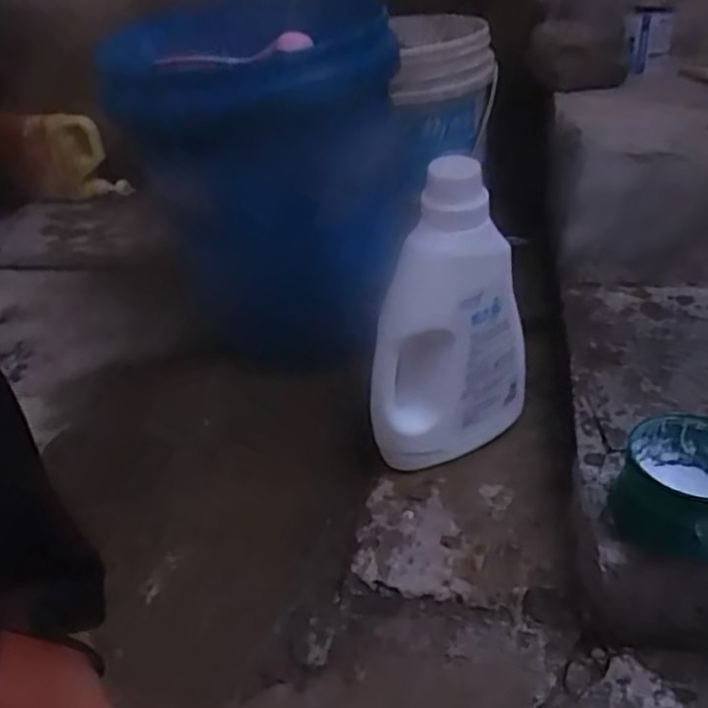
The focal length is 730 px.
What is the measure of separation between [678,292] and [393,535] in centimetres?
46.7

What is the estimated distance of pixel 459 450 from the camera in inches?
28.65

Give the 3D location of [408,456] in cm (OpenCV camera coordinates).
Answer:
(5.4, 10.2, 71.2)

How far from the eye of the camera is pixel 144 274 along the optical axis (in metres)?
1.163

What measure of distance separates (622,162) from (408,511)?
19.37 inches

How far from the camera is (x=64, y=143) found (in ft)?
4.343

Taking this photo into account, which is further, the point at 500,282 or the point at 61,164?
the point at 61,164

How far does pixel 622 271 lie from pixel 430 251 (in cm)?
33.6

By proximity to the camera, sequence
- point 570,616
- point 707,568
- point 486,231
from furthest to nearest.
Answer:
1. point 486,231
2. point 570,616
3. point 707,568

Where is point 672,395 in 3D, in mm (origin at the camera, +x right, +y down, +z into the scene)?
(314, 41, 691)

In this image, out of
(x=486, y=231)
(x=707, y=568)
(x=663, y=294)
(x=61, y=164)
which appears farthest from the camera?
(x=61, y=164)

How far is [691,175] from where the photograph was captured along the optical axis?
82.4 cm

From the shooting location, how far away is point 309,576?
2.155 ft

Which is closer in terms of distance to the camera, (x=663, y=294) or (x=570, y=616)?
(x=570, y=616)

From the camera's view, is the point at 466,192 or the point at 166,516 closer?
the point at 466,192

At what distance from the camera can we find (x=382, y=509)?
2.274 feet

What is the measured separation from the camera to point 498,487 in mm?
699

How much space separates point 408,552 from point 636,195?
0.530 meters

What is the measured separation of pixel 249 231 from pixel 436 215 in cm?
26.5

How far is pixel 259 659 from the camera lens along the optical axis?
0.599 meters

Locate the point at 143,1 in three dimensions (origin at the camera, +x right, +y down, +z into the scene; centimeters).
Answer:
(-34.5, -58.1, 128.4)

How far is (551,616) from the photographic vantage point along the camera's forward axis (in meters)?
0.594

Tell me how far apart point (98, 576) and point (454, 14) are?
1056mm
